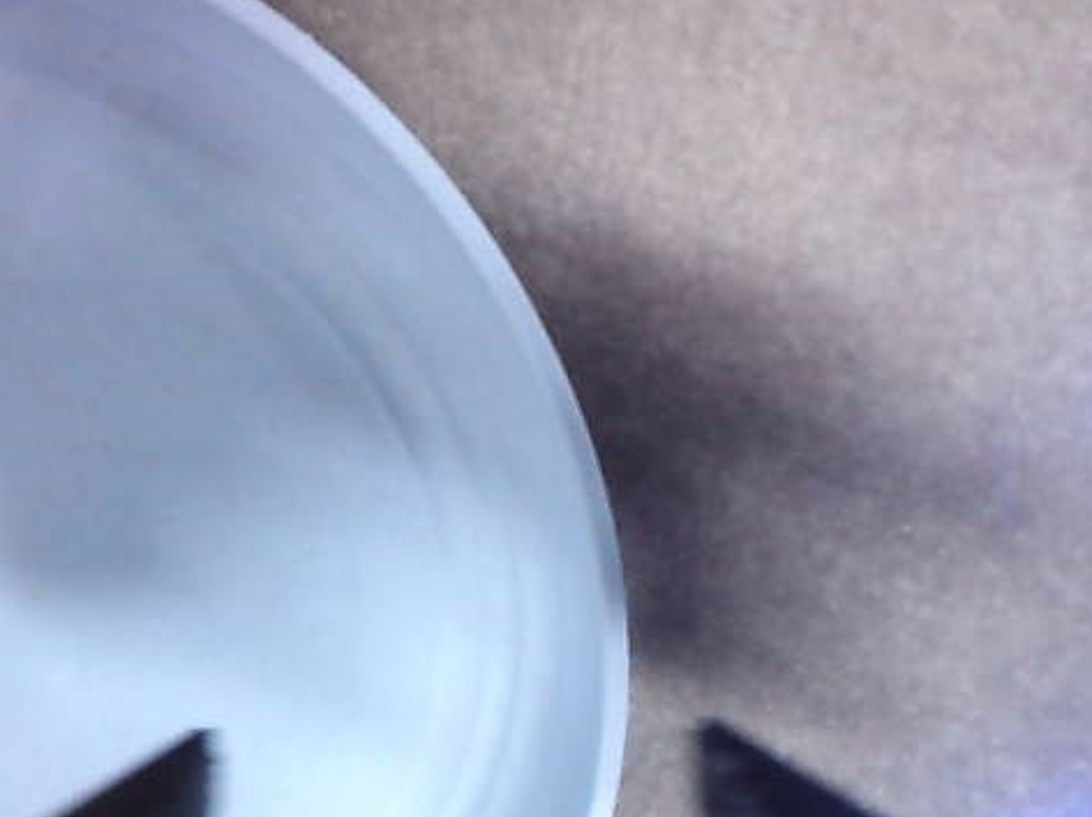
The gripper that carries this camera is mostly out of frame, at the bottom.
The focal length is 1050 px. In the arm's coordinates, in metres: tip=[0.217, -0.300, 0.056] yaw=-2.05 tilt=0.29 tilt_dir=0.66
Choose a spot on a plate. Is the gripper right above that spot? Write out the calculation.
Plate: pixel (144, 411)
Where the gripper would land: (527, 686)
Offset right in the image ≈ -0.064 m
Offset up in the image ≈ 0.040 m
Image right, in the arm's axes = (cos(yaw), sin(yaw)) = (cos(-2.05), sin(-2.05)) = (-0.461, -0.887)
Image up, in the arm's axes = (-sin(yaw), cos(yaw)) = (0.887, -0.461)
Move = offset right × image right + offset up × image up = -0.064 × (-0.461, -0.887) + 0.040 × (0.887, -0.461) = (0.065, 0.038) m
Goal = tip + move = (0.217, -0.300) + (0.065, 0.038) = (0.282, -0.262) m
Length of the move = √(0.065² + 0.038²) = 0.075 m
Lined up (within 0.02 m)? 0.075 ≥ 0.02, so no
